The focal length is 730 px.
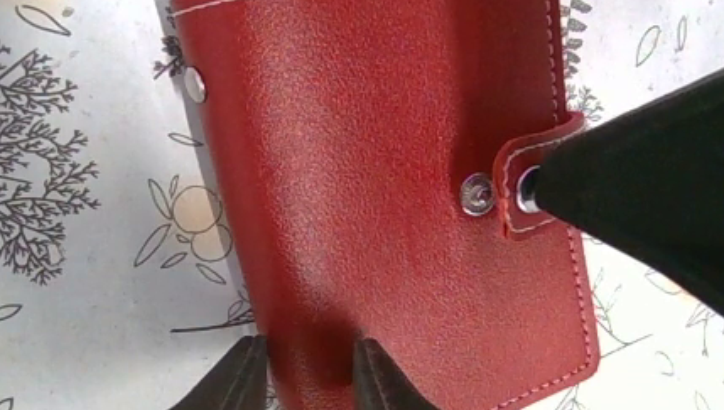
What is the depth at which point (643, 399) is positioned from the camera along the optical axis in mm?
212

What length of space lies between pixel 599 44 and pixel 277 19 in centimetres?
9.7

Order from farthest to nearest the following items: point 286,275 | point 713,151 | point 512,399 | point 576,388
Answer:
point 576,388, point 512,399, point 286,275, point 713,151

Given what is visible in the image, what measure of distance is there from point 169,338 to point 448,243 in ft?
0.199

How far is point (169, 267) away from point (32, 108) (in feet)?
0.128

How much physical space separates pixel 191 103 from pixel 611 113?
0.367 ft

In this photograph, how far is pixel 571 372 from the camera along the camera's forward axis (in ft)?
0.562

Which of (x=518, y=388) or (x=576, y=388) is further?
(x=576, y=388)

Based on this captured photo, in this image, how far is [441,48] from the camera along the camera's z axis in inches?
5.74

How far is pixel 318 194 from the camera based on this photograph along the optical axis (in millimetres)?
139

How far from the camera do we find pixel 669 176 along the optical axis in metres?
0.123

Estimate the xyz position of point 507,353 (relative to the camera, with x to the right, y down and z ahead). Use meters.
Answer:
(0.032, 0.034, 0.163)

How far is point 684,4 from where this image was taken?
0.204 metres

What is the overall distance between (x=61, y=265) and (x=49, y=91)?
3.2 cm

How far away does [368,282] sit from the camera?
0.147m

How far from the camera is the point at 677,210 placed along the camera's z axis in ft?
0.406

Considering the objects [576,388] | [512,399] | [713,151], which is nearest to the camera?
[713,151]

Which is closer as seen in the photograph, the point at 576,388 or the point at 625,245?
the point at 625,245

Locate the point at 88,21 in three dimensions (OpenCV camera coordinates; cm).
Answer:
(-5.0, -3.4, 13.3)

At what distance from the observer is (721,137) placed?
115 millimetres

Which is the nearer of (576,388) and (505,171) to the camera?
(505,171)

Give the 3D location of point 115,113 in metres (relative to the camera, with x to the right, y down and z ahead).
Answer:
(-0.047, -0.017, 0.136)

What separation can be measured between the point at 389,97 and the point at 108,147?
0.054 meters
